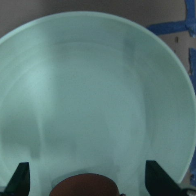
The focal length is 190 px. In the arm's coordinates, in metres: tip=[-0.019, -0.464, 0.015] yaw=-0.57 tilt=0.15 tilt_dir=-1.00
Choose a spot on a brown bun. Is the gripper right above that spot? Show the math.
Brown bun: at (84, 186)
Where the gripper would land: (81, 155)
Error right in the picture ≈ -0.002 m
Error up in the picture ≈ -0.020 m
Picture right, in the arm's axes = (cos(yaw), sin(yaw)) = (cos(-0.57), sin(-0.57)) = (0.842, -0.540)
Picture up, in the arm's axes = (-sin(yaw), cos(yaw)) = (0.540, 0.842)
Move = error right × picture right + error up × picture up = -0.002 × (0.842, -0.540) + (-0.020) × (0.540, 0.842) = (-0.012, -0.016) m
New position = tip + move = (-0.019, -0.464) + (-0.012, -0.016) = (-0.031, -0.480) m
Length of the move = √((-0.012)² + (-0.016)²) = 0.02000 m
Lined up (within 0.02 m)? 0.02000 ≥ 0.02, so no
